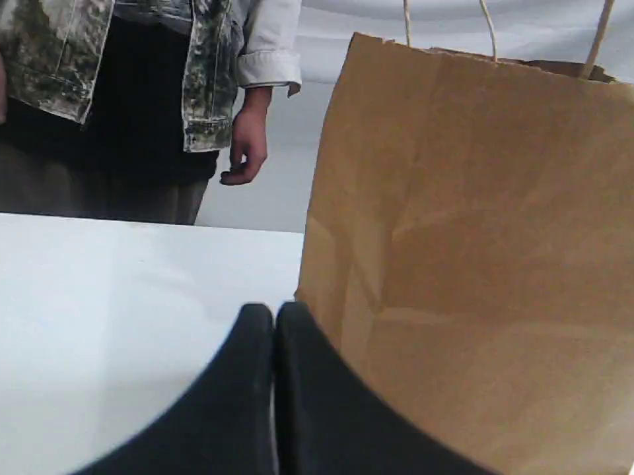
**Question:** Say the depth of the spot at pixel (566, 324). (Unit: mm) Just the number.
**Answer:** 328

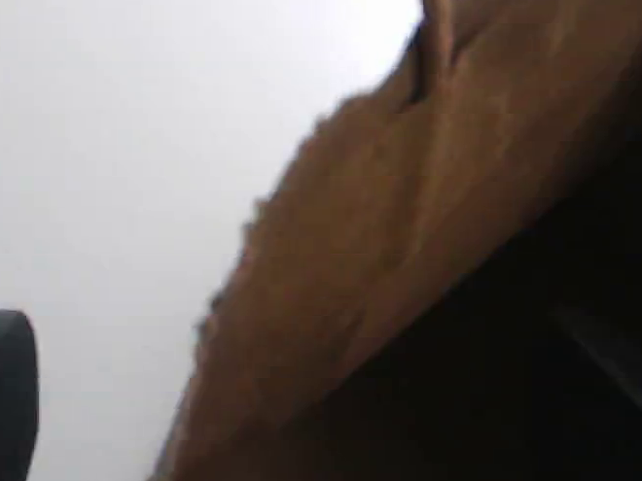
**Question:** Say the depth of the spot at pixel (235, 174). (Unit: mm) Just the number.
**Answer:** 356

